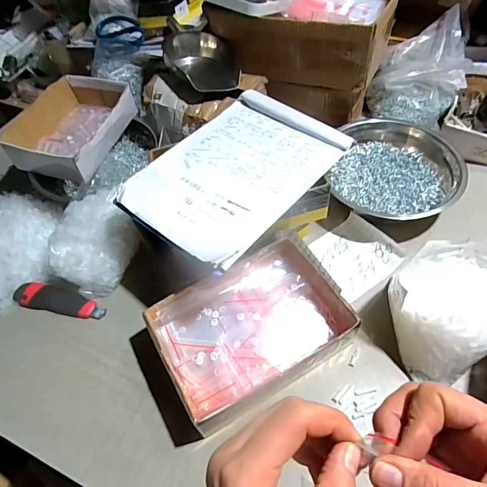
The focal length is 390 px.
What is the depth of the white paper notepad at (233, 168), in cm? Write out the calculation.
Opposite edges: (163, 240), (296, 110)
Physical size ≈ 27.6 cm
Size in the image = √((296 - 163)² + (240 - 110)²) = 186 px
Depth = focal length · physical size / size in the image = 390 · 27.6 / 186 = 57.9 cm
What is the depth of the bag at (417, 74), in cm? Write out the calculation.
Opposite edges: (459, 4), (379, 118)
Physical size ≈ 28.8 cm
Size in the image = √((459 - 379)² + (118 - 4)²) = 139 px
Depth = focal length · physical size / size in the image = 390 · 28.8 / 139 = 80.8 cm
